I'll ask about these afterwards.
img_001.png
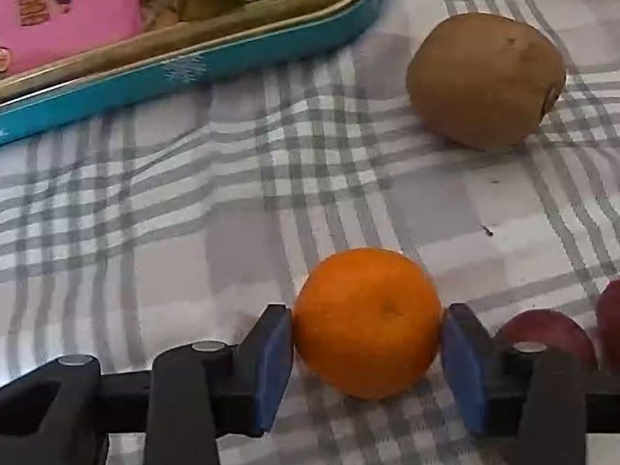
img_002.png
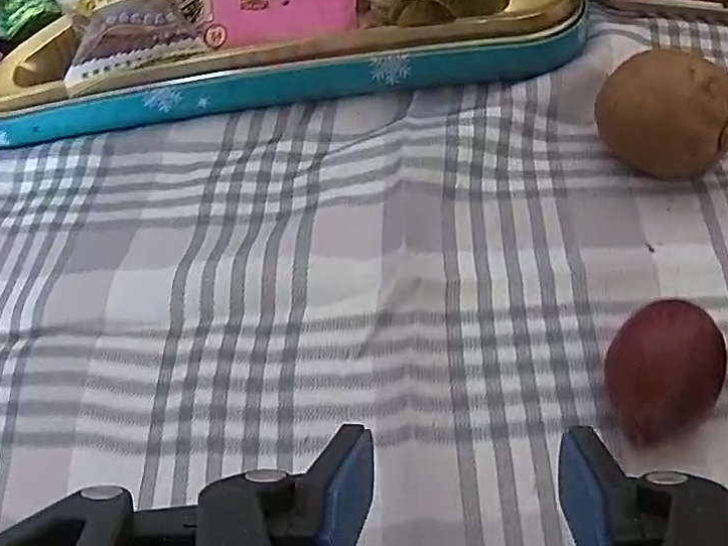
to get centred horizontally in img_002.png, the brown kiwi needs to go left.
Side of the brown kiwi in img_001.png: right.
